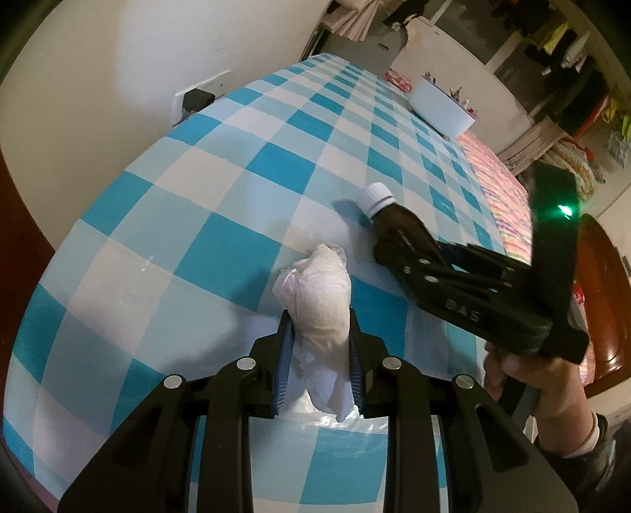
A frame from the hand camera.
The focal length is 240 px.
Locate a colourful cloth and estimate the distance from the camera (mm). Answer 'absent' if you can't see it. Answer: (501,197), 595 millimeters
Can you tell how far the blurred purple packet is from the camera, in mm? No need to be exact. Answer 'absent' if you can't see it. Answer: absent
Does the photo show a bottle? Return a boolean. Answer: true
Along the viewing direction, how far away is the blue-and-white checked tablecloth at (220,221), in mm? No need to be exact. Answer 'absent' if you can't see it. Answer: It's about 161 millimeters away.
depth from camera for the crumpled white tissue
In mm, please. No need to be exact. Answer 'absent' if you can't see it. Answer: 102 millimeters or so.
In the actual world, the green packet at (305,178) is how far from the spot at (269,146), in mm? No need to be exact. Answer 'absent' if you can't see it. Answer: absent
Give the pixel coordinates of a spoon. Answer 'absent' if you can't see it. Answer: absent
